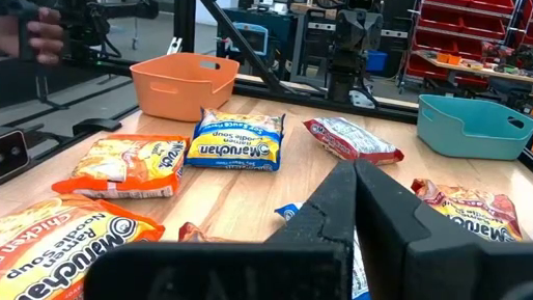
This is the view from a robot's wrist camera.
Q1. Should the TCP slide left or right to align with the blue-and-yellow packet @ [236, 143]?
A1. Left.

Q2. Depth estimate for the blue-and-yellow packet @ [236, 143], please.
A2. ~45.1cm.

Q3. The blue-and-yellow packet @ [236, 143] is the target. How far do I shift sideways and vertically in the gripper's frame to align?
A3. 12.0cm to the left, then 13.9cm down.

